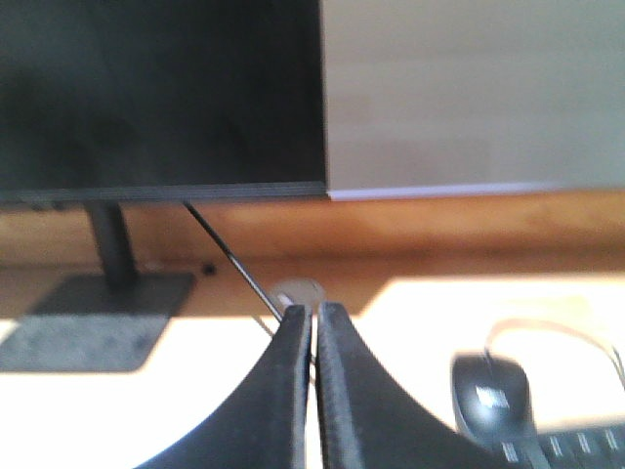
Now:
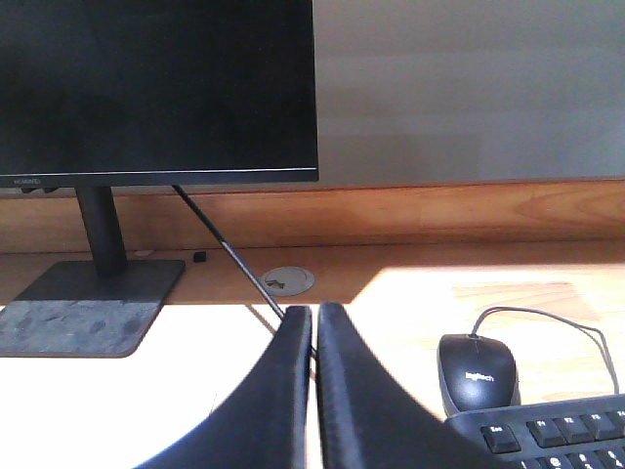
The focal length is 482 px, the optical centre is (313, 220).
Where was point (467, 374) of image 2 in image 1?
[480, 395]
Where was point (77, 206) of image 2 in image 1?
[88, 222]
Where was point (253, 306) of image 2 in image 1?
[261, 319]
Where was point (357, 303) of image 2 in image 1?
[367, 317]
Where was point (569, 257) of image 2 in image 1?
[583, 267]
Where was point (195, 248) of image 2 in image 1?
[205, 261]
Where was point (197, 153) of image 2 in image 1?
[205, 172]
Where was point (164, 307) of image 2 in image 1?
[173, 321]
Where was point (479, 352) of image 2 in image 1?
[492, 371]
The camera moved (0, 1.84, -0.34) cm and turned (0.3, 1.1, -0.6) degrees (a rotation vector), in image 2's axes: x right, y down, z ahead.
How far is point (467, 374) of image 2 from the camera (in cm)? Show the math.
Same point in image 1: (480, 395)
Lens distortion: small
With the camera's turn undone = (480, 395) rotated by (-0.3, -1.1, 0.6) degrees = (468, 398)
Disparity in y = 398 − 374 = 24 px
Pixels from centre = 398 − 220 = 178 px
Depth = (focal length × move down − pixels from centre × move ahead) ÷ disparity = (482 × 1.84 − 178 × (-0.34)) ÷ 24 = (886.88 − (-60.52)) ÷ 24 = 947.4 ÷ 24 = 39.5 cm
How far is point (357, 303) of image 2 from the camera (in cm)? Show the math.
Same point in image 1: (367, 317)
Lens distortion: small
With the camera's turn undone = (367, 317) rotated by (-0.3, -1.1, 0.6) degrees = (357, 320)
Disparity in y = 320 − 303 = 17 px
Pixels from centre = 320 − 220 = 100 px
Depth = (focal length × move down − pixels from centre × move ahead) ÷ disparity = (482 × 1.84 − 100 × (-0.34)) ÷ 17 = (886.88 − (-34)) ÷ 17 = 920.88 ÷ 17 = 54.2 cm
